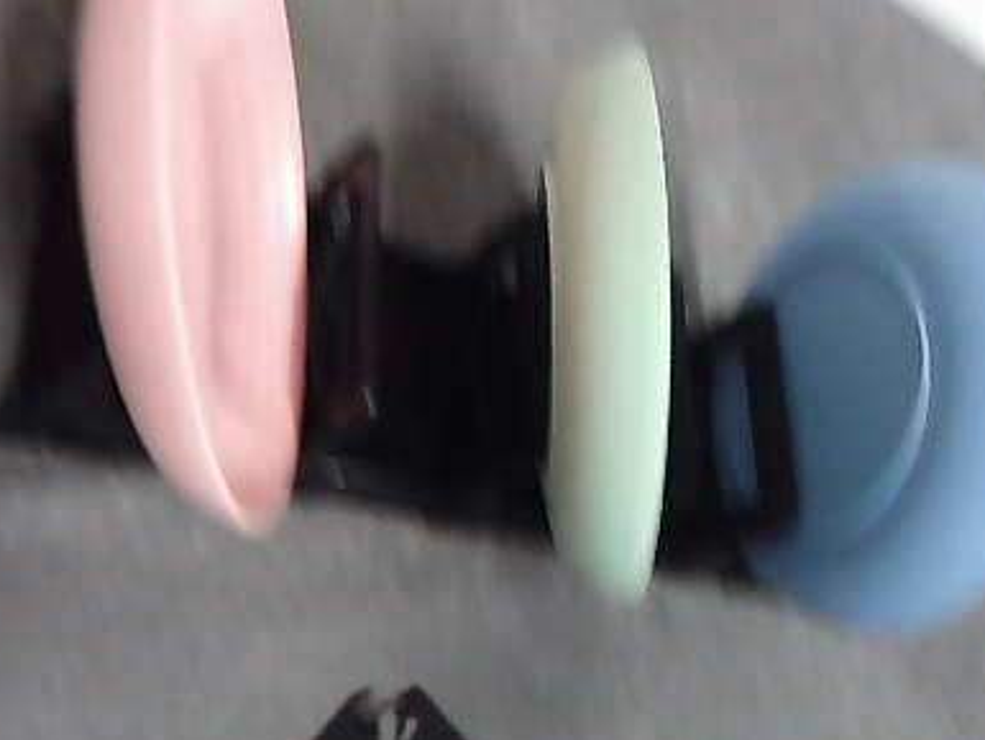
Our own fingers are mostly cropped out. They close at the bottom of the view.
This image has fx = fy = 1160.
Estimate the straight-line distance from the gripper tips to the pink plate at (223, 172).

26.9 cm.

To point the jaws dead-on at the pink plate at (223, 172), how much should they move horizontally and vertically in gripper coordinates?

Left 5.2 cm and up 2.5 cm.

